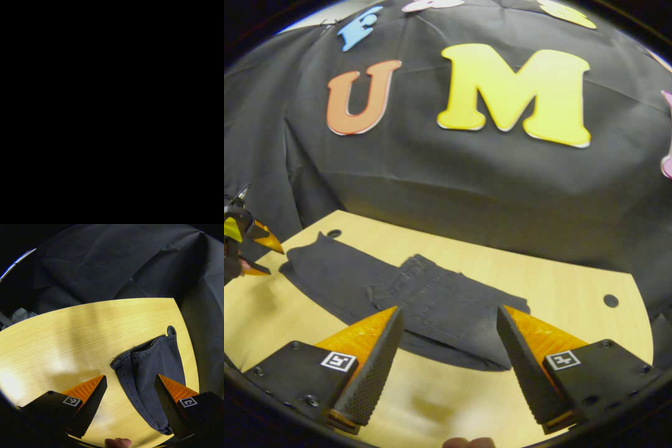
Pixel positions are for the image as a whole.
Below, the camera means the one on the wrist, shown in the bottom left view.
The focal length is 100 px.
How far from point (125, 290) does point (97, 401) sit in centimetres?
69.0

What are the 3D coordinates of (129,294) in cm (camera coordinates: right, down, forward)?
(10.4, -32.1, 61.6)

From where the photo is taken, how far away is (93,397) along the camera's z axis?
8.9 centimetres

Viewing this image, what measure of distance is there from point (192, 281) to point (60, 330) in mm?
521

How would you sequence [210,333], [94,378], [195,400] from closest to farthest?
[195,400] < [94,378] < [210,333]

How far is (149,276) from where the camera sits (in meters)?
0.462

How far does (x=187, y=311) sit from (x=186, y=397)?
18.09 inches

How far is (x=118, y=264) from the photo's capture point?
43.8cm

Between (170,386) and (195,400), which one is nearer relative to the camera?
(195,400)

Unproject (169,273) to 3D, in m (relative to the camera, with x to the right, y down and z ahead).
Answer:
(0.275, -0.379, 0.357)

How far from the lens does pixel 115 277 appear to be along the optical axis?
53.4 cm

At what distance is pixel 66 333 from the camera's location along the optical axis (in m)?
0.200

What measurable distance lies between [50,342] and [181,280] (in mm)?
568

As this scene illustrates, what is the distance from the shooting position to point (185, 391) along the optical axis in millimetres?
71

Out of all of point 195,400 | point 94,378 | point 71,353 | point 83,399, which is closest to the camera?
point 195,400

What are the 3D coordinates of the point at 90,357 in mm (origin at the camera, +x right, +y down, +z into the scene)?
(-47, 50, 209)

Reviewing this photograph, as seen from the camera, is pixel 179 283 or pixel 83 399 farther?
pixel 179 283

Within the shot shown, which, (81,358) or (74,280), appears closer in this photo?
(81,358)

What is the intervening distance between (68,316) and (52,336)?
0.200 ft

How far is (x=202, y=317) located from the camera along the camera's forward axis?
0.294m

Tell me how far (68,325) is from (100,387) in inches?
6.13

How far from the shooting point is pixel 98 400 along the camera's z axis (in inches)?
4.16

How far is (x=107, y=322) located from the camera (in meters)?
0.243
